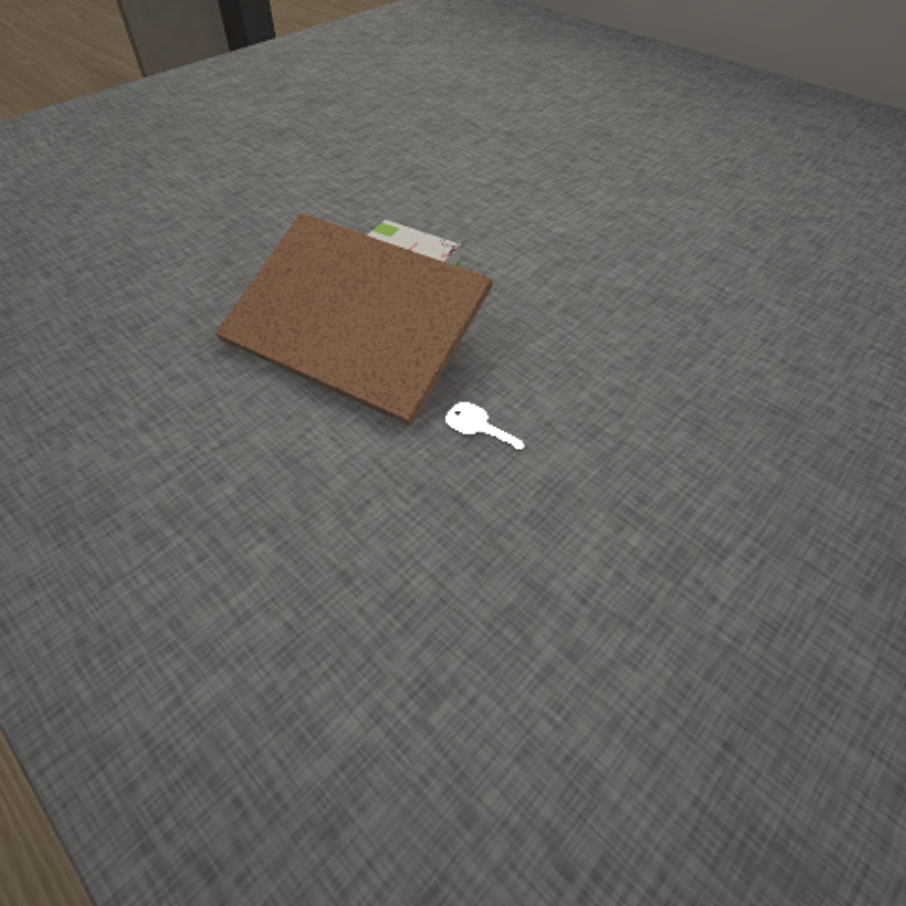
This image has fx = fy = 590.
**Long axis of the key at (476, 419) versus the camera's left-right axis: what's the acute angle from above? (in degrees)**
34°.

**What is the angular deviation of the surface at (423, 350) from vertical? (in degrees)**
70°.

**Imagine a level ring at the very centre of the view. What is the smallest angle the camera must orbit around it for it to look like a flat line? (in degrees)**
52°.

